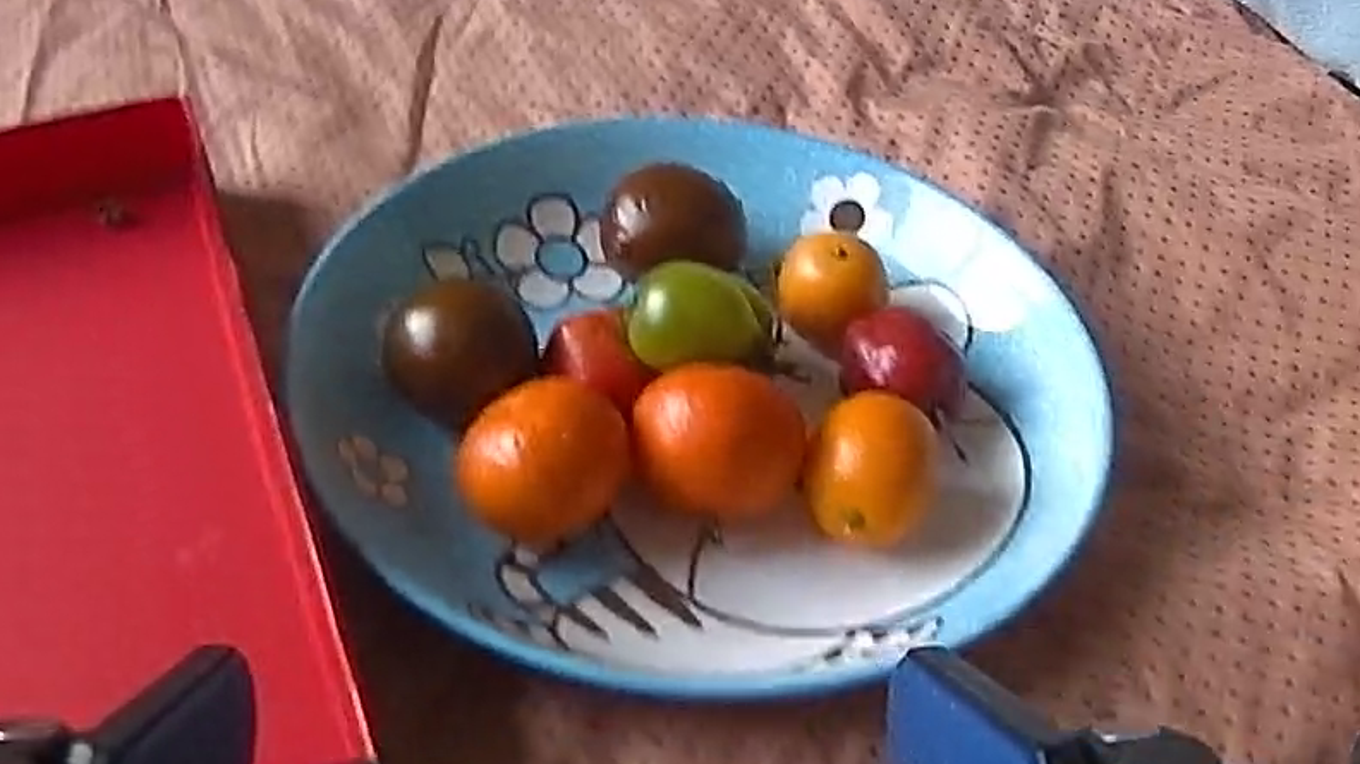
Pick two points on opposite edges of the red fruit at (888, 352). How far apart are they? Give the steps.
True size ~ 3.2 cm
Endpoints: (841, 340), (964, 373)
Size in the image = sqrt((964 - 841)**2 + (373 - 340)**2) = 127 px
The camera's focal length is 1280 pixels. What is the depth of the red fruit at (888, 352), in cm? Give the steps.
Distance from the camera = focal length * true size / size in the image = 1280 * 3.2 / 127 = 32.3 cm
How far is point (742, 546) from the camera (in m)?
0.293
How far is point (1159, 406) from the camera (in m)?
0.326
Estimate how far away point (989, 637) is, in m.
0.264
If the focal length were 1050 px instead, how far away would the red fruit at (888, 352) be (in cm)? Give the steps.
Distance from the camera = focal length * true size / size in the image = 1050 * 3.2 / 127 = 26.5 cm
